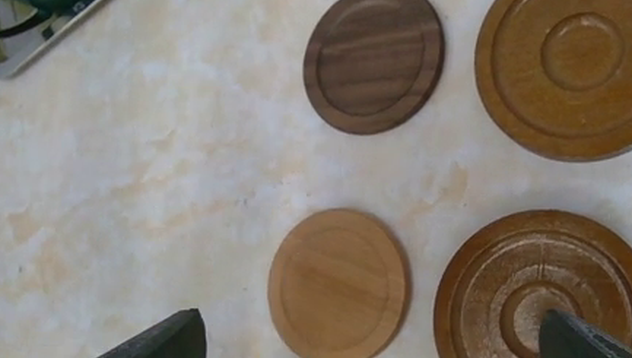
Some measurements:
Query: which is nearer, point (152, 9) or point (339, 311)
Reply in plain English.
Result: Point (339, 311), by the look of it.
Query: For this image, determine the depth of point (171, 209). A rough figure will do. Reply in plain English.
Result: Maybe 438 mm.
Query: Along the viewing direction, how far away is point (56, 53)? A rough figure will do. Reply in plain English.
Result: It's 529 mm away.
Query: What is the depth value of point (353, 127)? A rough figure will do. Reply in plain English.
Result: Around 370 mm.
Query: Is it more than 300 mm from the camera to point (98, 157)? Answer yes or no.
Result: Yes.
Query: Compute the depth of point (186, 105) in camera coordinates. A rough figure will do. Reply in plain English.
Result: The depth is 448 mm.
